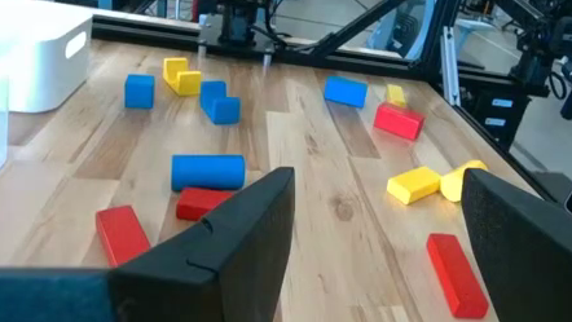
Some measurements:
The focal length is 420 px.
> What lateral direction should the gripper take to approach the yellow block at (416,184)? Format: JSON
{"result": "right"}
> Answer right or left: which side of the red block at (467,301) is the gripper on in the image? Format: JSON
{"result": "left"}
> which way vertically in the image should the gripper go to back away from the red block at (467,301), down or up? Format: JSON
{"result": "up"}
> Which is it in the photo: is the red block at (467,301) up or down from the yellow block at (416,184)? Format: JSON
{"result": "down"}
